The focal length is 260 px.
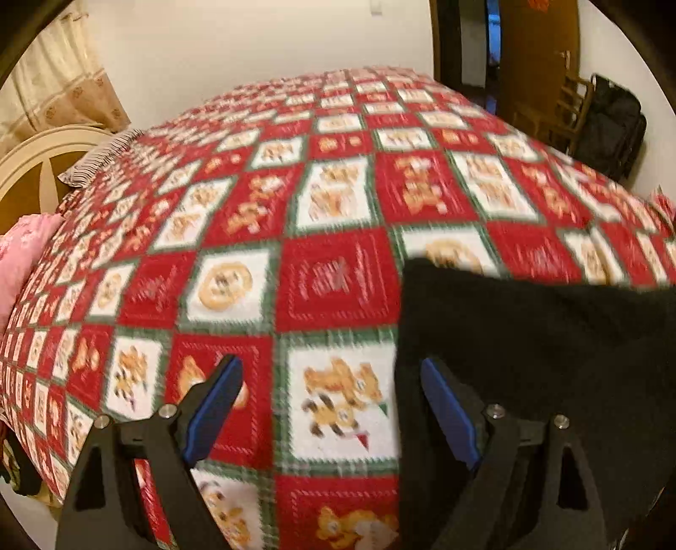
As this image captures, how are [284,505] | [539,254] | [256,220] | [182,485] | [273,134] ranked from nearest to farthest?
[182,485]
[284,505]
[539,254]
[256,220]
[273,134]

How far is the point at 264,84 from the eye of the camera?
0.936m

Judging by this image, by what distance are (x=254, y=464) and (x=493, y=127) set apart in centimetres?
58.6

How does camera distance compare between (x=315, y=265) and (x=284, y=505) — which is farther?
(x=315, y=265)

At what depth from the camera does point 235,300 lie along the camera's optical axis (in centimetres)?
20.5

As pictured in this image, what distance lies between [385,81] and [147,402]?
84.7cm

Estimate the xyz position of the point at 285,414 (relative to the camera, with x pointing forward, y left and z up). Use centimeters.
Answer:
(14.9, 2.8, -7.9)

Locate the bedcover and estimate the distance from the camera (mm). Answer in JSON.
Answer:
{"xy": [338, 275], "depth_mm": 204}

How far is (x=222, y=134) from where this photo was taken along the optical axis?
476mm

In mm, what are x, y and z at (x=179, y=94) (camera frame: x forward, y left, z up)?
(1355, 1197, 1546)

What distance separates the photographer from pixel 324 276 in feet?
0.674

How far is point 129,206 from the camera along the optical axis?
39.3 centimetres

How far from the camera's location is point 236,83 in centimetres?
143.5

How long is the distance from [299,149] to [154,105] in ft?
6.983

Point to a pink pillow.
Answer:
(21, 254)

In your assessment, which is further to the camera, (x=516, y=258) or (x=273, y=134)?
(x=273, y=134)

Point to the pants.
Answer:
(541, 360)

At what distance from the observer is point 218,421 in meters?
0.081

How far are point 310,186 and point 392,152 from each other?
0.407 feet

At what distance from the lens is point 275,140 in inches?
15.08
